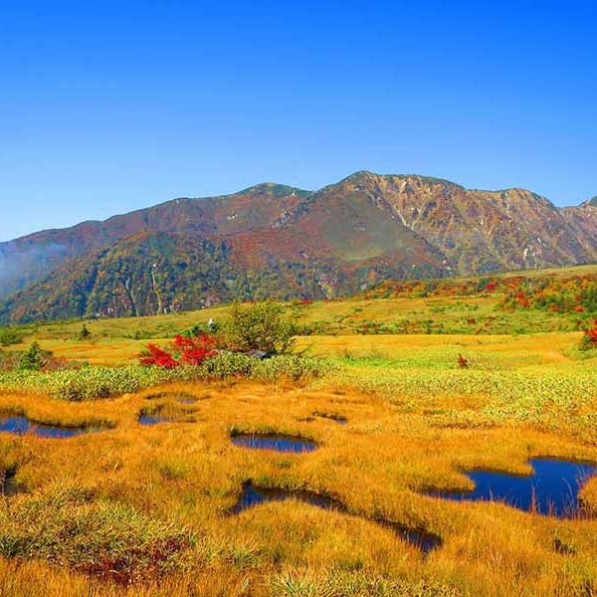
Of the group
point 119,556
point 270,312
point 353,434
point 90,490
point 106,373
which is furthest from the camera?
point 270,312

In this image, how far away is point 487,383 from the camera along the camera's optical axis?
3105 cm

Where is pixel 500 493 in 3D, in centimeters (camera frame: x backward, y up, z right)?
(-1417, -565, 588)

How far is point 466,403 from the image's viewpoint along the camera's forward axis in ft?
87.7

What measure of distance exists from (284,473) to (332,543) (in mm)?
5106

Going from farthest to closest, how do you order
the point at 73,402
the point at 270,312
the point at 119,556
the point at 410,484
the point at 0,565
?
1. the point at 270,312
2. the point at 73,402
3. the point at 410,484
4. the point at 119,556
5. the point at 0,565

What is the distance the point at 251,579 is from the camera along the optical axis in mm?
7586

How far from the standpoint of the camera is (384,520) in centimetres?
1192

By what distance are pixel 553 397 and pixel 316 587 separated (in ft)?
72.8

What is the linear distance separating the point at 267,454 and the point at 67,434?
876 centimetres

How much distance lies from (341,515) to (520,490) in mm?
6340

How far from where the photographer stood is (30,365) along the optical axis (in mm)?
39312

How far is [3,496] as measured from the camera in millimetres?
10844

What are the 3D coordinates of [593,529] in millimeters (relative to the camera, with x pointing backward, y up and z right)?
(-10922, -5174, 6599)

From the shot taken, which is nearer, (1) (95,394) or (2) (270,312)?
(1) (95,394)

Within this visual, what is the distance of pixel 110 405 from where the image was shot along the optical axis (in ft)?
80.4

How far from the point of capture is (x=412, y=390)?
29.7 metres

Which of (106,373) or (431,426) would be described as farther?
(106,373)

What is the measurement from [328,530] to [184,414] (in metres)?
14.7

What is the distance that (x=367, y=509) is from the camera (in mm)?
12312

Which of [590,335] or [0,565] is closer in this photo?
[0,565]

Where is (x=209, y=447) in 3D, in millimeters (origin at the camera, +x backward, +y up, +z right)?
(-16703, -5088, -3046)

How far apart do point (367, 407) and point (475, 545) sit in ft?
53.3
